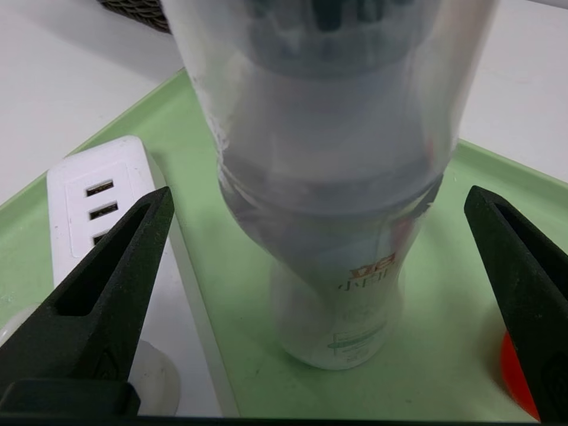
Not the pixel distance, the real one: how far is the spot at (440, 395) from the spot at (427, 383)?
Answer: 0.6 cm
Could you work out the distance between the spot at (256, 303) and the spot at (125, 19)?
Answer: 28.7 cm
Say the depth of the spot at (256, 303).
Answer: 16.7 cm
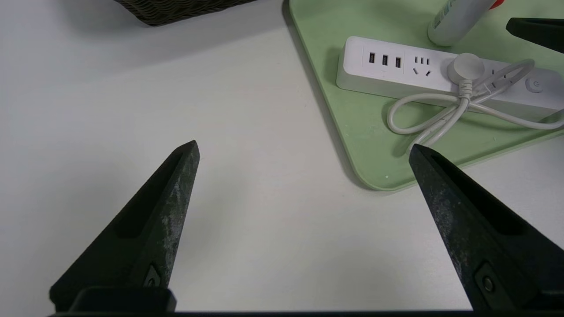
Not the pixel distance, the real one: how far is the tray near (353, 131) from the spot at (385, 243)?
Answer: 11.9 cm
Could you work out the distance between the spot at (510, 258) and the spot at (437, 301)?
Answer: 24.6 cm
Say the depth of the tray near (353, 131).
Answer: 30.7 cm
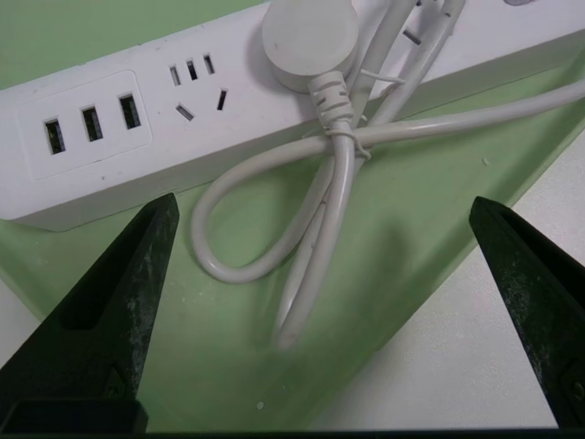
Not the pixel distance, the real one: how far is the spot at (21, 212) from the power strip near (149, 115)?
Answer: 5.5 cm
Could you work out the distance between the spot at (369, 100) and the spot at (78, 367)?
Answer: 11.1 cm
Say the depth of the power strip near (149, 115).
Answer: 13.7 cm
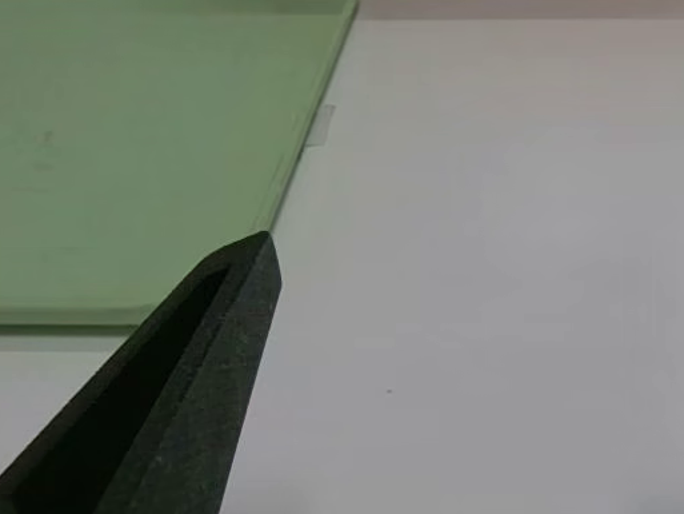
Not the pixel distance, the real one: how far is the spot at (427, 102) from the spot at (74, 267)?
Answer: 15.1 cm
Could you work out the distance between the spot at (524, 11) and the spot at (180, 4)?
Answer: 17.1 cm
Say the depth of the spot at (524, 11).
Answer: 42.5 cm
